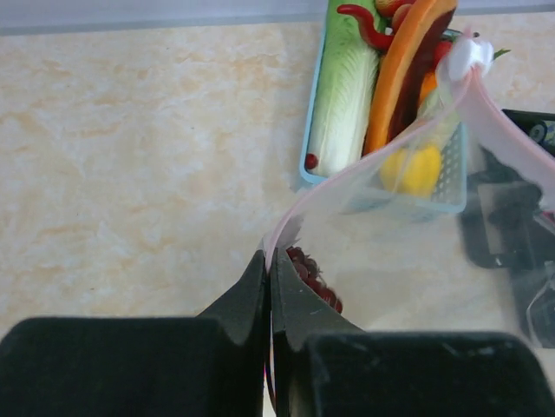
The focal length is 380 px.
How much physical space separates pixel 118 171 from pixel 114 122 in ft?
0.262

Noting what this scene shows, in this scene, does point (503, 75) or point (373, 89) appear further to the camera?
point (503, 75)

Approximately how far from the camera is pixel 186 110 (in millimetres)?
555

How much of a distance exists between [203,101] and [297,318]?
1.739 feet

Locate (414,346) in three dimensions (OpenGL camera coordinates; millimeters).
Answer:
(12, -12, -33)

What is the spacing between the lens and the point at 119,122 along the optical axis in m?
0.535

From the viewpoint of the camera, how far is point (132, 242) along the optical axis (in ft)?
1.568

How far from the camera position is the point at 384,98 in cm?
48.0

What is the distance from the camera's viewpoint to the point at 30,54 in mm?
558

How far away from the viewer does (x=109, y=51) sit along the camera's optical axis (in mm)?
576

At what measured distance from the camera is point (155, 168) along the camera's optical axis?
1.696 feet

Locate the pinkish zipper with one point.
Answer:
[519, 151]

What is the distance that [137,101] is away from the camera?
55.1 centimetres

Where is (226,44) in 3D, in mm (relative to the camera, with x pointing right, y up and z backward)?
(-83, 266, -606)

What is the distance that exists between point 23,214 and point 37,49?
27.0cm

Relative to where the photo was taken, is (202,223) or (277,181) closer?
(202,223)

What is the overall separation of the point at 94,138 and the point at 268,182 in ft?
0.832

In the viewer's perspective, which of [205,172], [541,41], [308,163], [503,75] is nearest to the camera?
[308,163]
